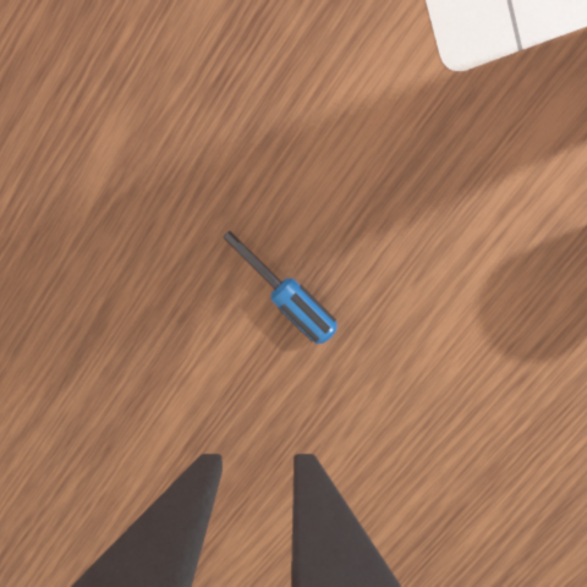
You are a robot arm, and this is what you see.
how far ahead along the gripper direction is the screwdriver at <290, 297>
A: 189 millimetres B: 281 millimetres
A
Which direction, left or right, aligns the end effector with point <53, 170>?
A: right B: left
B
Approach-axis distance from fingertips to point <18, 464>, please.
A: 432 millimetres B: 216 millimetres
B
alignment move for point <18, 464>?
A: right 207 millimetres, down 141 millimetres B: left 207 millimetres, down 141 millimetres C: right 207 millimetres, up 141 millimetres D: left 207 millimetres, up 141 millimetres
B
